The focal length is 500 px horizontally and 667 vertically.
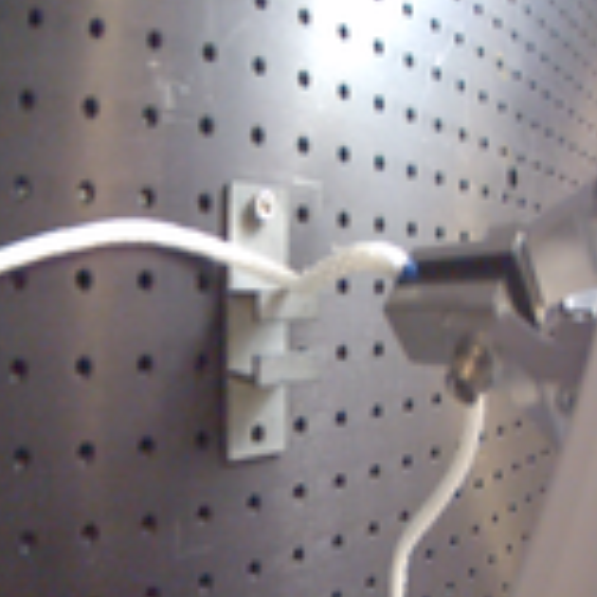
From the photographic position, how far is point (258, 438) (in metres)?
0.221

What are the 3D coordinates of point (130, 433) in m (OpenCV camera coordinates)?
(-0.066, 0.040, 0.187)

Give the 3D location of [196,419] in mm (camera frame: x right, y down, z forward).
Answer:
(-43, 38, 204)

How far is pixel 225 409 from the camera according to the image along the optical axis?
0.687 feet

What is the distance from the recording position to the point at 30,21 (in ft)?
0.549

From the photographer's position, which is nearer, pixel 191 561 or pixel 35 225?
pixel 35 225

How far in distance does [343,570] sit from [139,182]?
179mm

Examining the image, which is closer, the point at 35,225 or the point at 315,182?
the point at 35,225

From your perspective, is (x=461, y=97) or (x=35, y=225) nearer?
(x=35, y=225)

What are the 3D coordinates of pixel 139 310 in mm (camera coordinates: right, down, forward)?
(-62, 3, 189)

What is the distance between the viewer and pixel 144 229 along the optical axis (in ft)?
0.605

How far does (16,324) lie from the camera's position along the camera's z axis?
0.530 feet

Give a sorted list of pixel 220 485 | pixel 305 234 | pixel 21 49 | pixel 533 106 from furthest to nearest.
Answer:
1. pixel 533 106
2. pixel 305 234
3. pixel 220 485
4. pixel 21 49

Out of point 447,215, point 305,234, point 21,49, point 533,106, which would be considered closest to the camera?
point 21,49

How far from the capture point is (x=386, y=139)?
264 millimetres

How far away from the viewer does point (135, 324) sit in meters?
0.188

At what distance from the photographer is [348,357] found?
25.0 centimetres

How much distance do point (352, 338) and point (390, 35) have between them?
13.2cm

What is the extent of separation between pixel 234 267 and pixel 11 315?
3.62 inches

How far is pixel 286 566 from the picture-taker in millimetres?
230

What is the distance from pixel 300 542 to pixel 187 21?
0.190 m

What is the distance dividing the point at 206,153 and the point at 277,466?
0.363 feet

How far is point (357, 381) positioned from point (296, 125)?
0.101 metres
